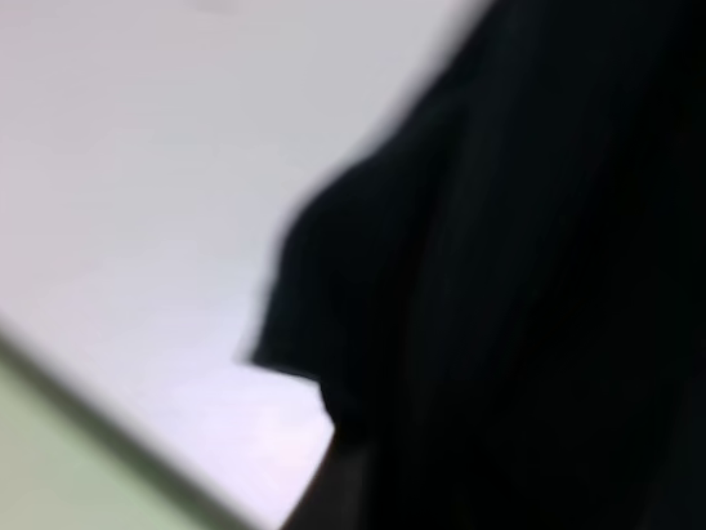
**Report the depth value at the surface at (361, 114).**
about 0.278 m

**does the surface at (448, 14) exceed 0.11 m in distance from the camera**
yep

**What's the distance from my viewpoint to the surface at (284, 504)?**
about 0.294 m

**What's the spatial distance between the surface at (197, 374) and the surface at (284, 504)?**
about 0.059 m

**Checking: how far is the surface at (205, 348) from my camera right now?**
about 0.298 m

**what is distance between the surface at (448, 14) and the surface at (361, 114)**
about 0.044 m

